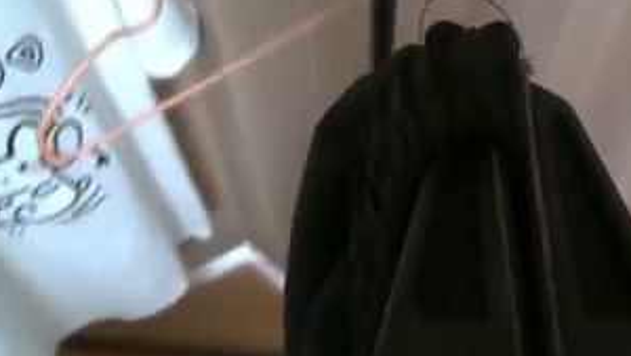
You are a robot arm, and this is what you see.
How far does the point at (148,121) lie from the point of view of this shot? Measure in mm. Reply in plain English. It's roughly 882mm from the lens.
How far does the point at (15,255) lie from the point of view of this shot? Measure in mm. Reply in plain English. It's roughly 902mm from the lens.
How far does the point at (274,241) lie from the point of view of this shot? Measure in mm. Reply in plain English. It's roughly 1337mm from the lens.
How far does the point at (91,251) lie from the point of view of this shot? Measure in mm. Reply in plain English. It's roughly 937mm from the lens.
How far does the point at (263,291) lie from the point of view of this shot? Measure in mm. Reply in plain English. It's roughly 1478mm from the lens.
How far does the point at (230,57) lie from the point of view of this shot? Measure in mm. Reply in plain English. It's roughly 929mm from the lens.
What is the depth value of the point at (617,72)? Measure in mm. Reply in plain English. About 864mm.
